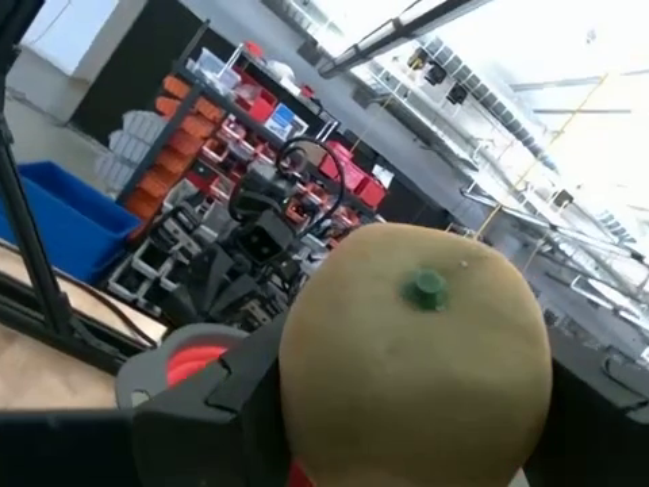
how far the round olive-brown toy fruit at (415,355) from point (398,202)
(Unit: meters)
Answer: Looks like 5.160 m.
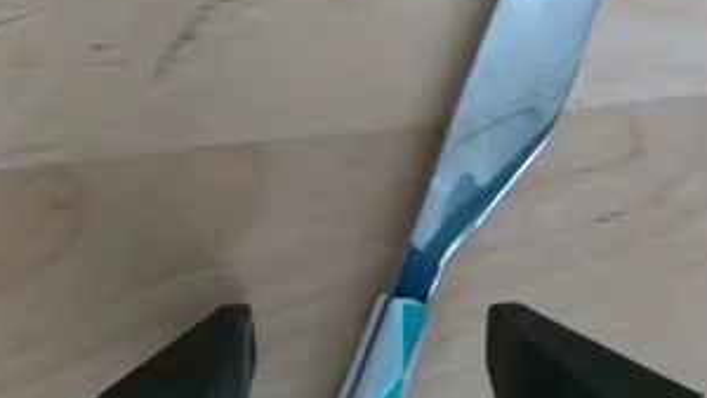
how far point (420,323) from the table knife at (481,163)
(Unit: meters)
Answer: Looks like 0.026 m.
